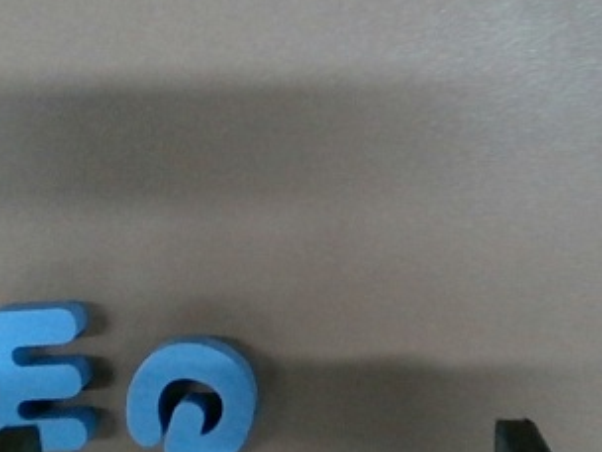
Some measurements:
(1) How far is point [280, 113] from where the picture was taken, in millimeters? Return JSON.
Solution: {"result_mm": 188}
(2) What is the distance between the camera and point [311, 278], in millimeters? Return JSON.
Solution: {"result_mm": 194}
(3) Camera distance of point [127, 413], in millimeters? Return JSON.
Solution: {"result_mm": 196}
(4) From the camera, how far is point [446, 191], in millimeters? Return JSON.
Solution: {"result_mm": 188}
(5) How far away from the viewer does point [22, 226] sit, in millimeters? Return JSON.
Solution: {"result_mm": 198}
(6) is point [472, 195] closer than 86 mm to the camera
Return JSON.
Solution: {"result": false}
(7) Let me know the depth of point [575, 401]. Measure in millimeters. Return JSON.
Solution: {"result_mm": 194}
